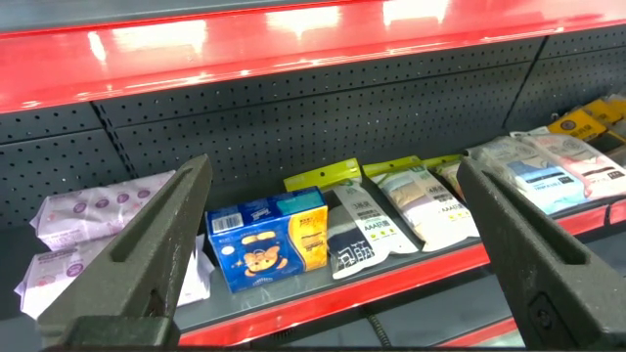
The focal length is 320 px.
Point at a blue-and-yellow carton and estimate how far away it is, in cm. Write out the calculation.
Location: (269, 240)
Edge pixels: (215, 254), (326, 224)
Size in pixels = sqrt((326 - 215)^2 + (254 - 224)^2) = 115 px
Real size: about 15.8 cm
Distance = focal length * real size / size in pixels = 320 * 15.8 / 115 = 44.0 cm
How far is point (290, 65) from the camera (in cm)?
20.8
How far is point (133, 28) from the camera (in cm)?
18.5
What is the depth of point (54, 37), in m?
0.176
